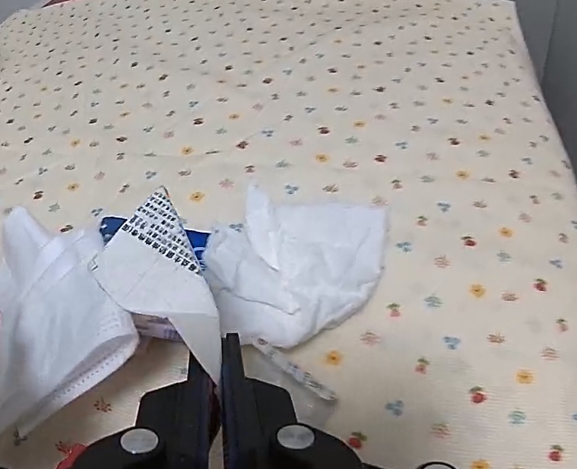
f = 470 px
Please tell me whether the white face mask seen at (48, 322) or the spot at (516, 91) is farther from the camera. The spot at (516, 91)
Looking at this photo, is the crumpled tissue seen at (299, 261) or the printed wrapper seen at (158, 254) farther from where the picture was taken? The crumpled tissue
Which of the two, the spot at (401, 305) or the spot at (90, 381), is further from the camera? The spot at (401, 305)
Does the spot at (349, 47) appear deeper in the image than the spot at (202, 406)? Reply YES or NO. YES
